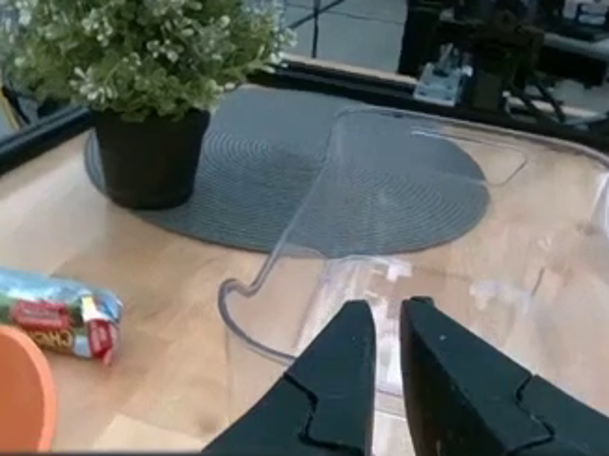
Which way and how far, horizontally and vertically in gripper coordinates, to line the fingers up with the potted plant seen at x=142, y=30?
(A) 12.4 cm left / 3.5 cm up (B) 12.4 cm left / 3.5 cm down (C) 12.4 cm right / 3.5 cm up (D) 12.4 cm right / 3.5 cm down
(A)
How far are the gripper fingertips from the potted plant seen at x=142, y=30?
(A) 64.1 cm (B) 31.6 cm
(B)
